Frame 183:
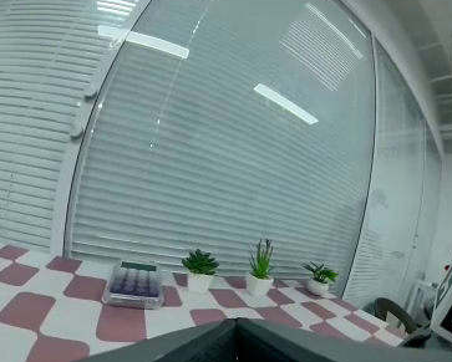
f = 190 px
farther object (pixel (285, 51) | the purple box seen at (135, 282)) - Pixel (285, 51)
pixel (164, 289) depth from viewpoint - 12.4 in
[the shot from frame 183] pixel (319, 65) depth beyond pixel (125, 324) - 19.8 in
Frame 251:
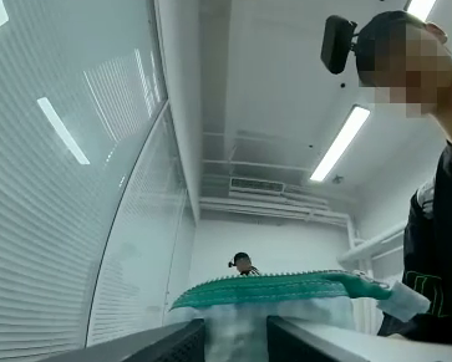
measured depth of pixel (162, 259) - 53.7 in
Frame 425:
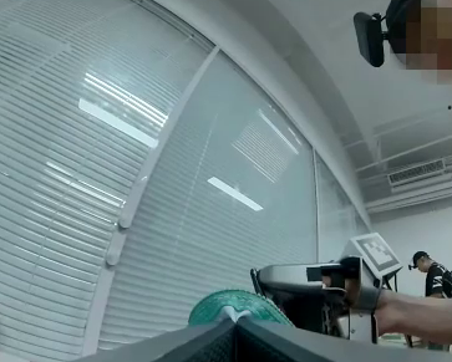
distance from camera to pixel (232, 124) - 36.7 in
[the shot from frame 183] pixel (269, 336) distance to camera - 2.7 in
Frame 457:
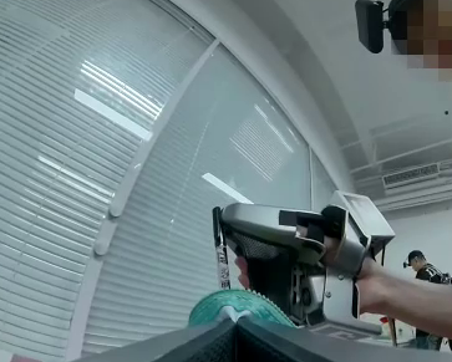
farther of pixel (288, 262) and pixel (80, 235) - Pixel (80, 235)
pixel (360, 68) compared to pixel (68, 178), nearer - Pixel (68, 178)
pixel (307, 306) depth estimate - 5.3 in
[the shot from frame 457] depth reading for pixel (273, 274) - 7.3 in
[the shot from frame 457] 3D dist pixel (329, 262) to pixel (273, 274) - 2.5 in
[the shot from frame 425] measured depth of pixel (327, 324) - 6.7 in
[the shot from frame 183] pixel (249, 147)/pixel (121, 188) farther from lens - Pixel (249, 147)
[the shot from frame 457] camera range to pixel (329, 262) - 6.0 in
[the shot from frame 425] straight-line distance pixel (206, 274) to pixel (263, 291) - 15.6 in
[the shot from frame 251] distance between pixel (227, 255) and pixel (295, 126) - 85.8 in
